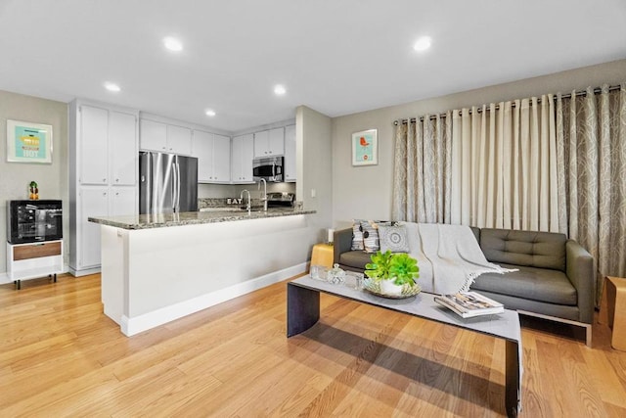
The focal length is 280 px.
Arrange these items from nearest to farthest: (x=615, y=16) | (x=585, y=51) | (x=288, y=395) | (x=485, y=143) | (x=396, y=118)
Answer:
(x=288, y=395) → (x=615, y=16) → (x=585, y=51) → (x=485, y=143) → (x=396, y=118)

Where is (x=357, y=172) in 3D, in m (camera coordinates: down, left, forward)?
(-0.58, -0.71, 4.54)

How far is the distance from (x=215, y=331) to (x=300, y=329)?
29.0 inches

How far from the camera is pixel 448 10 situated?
2037mm

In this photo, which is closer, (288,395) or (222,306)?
(288,395)

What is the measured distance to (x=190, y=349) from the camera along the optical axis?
2.17 meters

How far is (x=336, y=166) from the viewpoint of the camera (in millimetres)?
4754

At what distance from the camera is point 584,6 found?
200 cm

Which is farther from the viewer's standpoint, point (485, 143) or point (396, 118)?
point (396, 118)

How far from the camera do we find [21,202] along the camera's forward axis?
3539 mm

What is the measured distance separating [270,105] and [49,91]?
2803mm

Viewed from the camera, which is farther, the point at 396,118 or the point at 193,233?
the point at 396,118

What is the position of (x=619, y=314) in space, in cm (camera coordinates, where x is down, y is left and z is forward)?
(80, -233, 217)

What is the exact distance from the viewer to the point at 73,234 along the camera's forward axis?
4.02 meters

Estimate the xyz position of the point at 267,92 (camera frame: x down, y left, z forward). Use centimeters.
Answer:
(-150, 58, 366)

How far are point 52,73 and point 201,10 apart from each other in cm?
231

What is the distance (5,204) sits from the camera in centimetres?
369

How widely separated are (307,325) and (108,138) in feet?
12.9

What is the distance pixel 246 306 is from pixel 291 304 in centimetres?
83

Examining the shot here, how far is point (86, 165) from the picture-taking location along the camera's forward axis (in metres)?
3.98

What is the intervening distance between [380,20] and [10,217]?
478 centimetres

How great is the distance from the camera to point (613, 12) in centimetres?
207

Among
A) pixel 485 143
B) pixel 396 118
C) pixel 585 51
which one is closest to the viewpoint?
pixel 585 51
